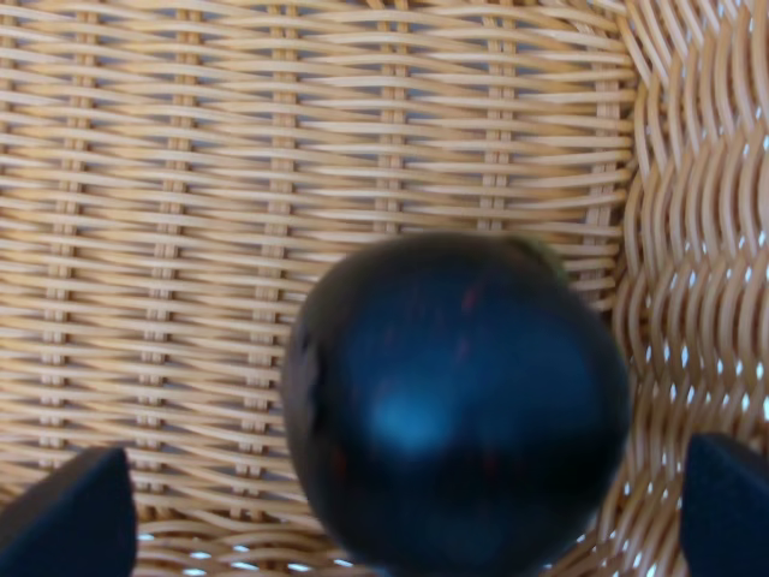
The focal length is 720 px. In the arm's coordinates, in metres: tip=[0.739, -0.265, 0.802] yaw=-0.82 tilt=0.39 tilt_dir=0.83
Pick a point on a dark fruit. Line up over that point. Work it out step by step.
Dark fruit: pixel (458, 399)
Spot straight below the gripper: (412, 479)
Error right in the image: about 0.007 m
Error up in the image: about 0.015 m
Image right, in the arm's axes = (cos(yaw), sin(yaw)) = (cos(-0.82), sin(-0.82)) = (0.682, -0.731)
Image up, in the arm's axes = (-sin(yaw), cos(yaw)) = (0.731, 0.682)
Move = error right * image right + error up * image up = 0.007 * (0.682, -0.731) + 0.015 * (0.731, 0.682) = (0.016, 0.005) m
Goal = tip + move = (0.739, -0.265) + (0.016, 0.005) = (0.755, -0.260) m
Distance to move = sqrt(0.016^2 + 0.005^2) = 0.017 m
Lined up before the move (within 0.02 m)? 0.017 < 0.02, so yes
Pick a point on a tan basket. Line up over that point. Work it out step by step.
Tan basket: pixel (201, 150)
Spot straight below the gripper: (412, 479)
Error right in the image: about -0.050 m
Error up in the image: about 0.066 m
Image right, in the arm's axes = (cos(yaw), sin(yaw)) = (cos(-0.82), sin(-0.82)) = (0.682, -0.731)
Image up, in the arm's axes = (-sin(yaw), cos(yaw)) = (0.731, 0.682)
Move = error right * image right + error up * image up = -0.050 * (0.682, -0.731) + 0.066 * (0.731, 0.682) = (0.014, 0.082) m
Goal = tip + move = (0.739, -0.265) + (0.014, 0.082) = (0.753, -0.183) m
Distance to move = sqrt(0.014^2 + 0.082^2) = 0.083 m
Lined up before the move (within 0.02 m)? 0.083 >= 0.02, so no
